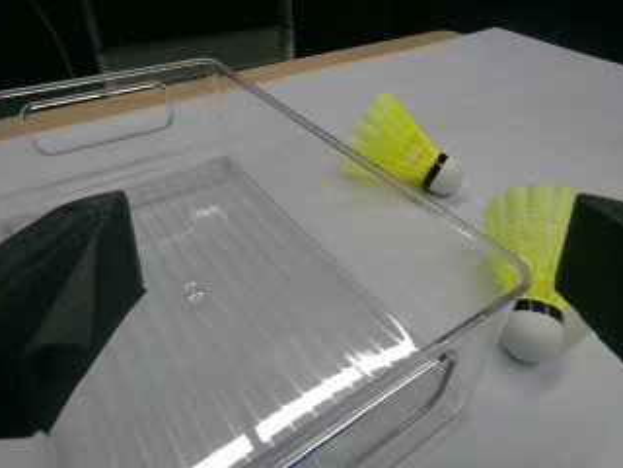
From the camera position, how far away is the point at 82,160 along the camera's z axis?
0.920 feet

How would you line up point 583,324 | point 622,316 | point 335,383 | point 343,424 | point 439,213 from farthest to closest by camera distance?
point 583,324 → point 335,383 → point 439,213 → point 343,424 → point 622,316

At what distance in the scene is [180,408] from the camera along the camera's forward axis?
0.577 ft

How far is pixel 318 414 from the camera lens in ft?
0.57

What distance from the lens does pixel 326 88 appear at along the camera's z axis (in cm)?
45.1

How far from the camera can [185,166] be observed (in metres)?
0.32

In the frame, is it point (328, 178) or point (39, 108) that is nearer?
point (328, 178)

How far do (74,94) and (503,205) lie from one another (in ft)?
0.81

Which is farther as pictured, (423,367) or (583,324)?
(583,324)

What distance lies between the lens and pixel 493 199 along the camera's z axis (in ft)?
0.70

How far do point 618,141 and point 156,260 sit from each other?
1.307ft

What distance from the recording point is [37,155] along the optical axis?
0.26m

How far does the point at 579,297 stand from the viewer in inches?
3.17

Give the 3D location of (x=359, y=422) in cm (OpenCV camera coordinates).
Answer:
(1.4, 5.5, 12.2)

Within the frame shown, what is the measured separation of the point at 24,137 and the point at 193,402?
18.7 centimetres

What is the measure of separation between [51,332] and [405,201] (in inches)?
5.23

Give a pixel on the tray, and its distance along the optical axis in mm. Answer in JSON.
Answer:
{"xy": [238, 322], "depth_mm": 211}

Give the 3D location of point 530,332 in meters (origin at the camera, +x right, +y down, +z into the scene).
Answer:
(0.097, 0.043, 0.181)
